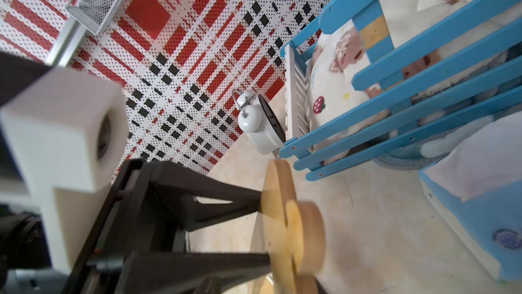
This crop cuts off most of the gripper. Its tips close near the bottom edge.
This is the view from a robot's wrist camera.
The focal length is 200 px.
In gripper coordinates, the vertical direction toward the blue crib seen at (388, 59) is up.
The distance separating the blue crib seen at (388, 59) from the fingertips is 8.9 inches.
